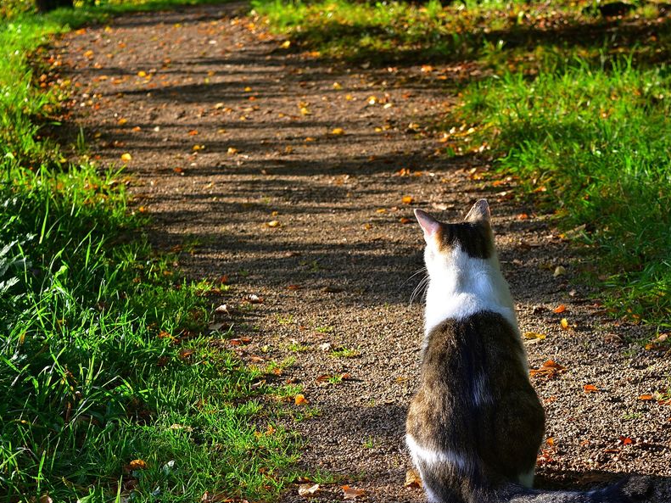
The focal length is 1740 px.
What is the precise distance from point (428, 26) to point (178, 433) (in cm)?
1539

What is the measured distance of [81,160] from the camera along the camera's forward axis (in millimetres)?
16402

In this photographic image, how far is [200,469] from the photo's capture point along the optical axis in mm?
7539

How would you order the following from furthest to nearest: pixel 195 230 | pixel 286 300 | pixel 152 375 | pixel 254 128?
1. pixel 254 128
2. pixel 195 230
3. pixel 286 300
4. pixel 152 375

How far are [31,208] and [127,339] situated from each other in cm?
316

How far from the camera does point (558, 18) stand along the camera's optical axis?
21917mm

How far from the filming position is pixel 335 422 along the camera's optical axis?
8577 millimetres

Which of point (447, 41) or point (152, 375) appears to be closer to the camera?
point (152, 375)

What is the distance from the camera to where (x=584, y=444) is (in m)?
7.92

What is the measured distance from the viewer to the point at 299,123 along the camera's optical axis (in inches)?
733

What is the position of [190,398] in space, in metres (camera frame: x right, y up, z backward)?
(-0.73, -0.74, -8.78)

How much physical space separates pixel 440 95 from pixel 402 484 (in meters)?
12.1

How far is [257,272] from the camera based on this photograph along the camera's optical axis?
12182 millimetres

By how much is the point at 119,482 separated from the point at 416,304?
4.57m

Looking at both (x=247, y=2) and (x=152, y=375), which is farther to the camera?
(x=247, y=2)

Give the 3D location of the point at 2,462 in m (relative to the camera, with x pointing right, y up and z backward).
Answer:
(-1.31, -0.83, -6.88)

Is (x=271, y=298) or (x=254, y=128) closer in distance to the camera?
(x=271, y=298)

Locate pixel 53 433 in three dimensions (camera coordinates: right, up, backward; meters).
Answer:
(-1.25, -0.80, -7.73)

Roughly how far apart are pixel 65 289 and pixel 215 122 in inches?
360

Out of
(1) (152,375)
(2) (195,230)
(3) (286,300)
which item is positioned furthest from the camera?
(2) (195,230)

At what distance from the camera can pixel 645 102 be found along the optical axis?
49.8 feet

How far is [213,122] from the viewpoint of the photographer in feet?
62.4

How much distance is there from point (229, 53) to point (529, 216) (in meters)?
12.1
